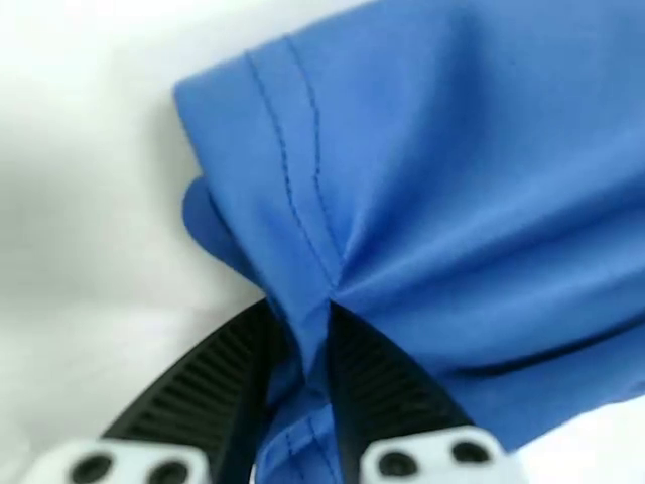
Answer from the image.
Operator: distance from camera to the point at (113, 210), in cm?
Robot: 10 cm.
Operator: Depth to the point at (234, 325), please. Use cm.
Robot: 11 cm.
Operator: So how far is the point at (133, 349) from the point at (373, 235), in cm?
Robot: ~7 cm
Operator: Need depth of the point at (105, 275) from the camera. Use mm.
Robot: It's about 114 mm away.
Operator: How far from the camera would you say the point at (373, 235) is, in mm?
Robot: 123 mm or so.
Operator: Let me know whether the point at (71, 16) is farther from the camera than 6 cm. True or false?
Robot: true
